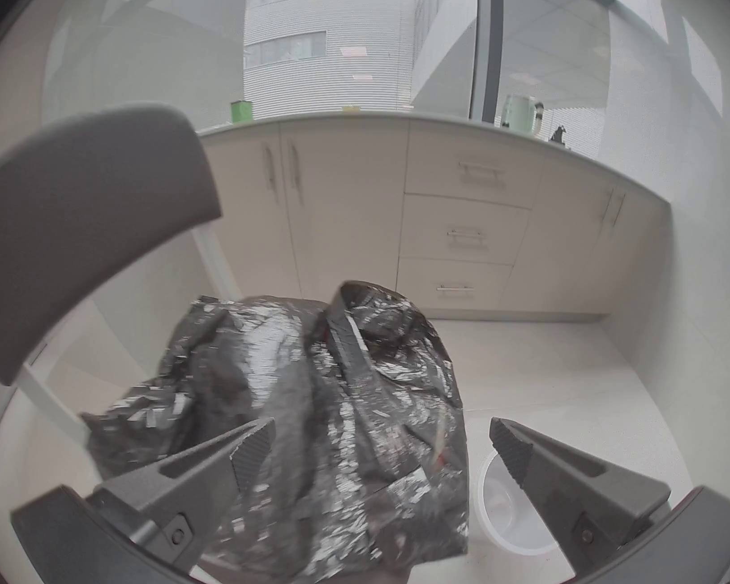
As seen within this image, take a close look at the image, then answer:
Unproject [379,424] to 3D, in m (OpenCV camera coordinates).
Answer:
(0.014, 0.137, 0.218)

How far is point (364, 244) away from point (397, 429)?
0.655 meters

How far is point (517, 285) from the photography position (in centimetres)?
84.0

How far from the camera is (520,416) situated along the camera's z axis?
0.617 m

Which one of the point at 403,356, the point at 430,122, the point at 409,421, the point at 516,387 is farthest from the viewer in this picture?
the point at 516,387

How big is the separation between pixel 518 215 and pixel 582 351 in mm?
779

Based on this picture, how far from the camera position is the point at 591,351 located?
2.687ft

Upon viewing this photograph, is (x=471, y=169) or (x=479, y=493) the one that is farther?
(x=471, y=169)

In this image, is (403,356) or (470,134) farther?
(470,134)

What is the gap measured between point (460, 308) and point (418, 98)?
3.239 feet

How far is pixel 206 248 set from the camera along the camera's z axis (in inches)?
13.87

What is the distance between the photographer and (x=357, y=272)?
2.822 feet

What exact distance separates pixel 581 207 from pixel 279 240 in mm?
1112

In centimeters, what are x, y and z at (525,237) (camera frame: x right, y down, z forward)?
(57.7, -20.6, 72.2)

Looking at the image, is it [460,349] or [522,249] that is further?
[460,349]

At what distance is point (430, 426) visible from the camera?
22.1cm

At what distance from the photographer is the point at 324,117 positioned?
1.867 feet

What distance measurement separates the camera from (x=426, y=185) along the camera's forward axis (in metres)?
0.665

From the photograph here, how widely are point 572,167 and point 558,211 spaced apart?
164 mm

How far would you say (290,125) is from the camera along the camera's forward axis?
584 mm

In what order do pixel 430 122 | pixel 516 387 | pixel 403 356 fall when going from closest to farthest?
pixel 403 356, pixel 430 122, pixel 516 387

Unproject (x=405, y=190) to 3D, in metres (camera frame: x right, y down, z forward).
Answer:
(0.120, -0.315, 0.680)

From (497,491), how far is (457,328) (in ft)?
2.221
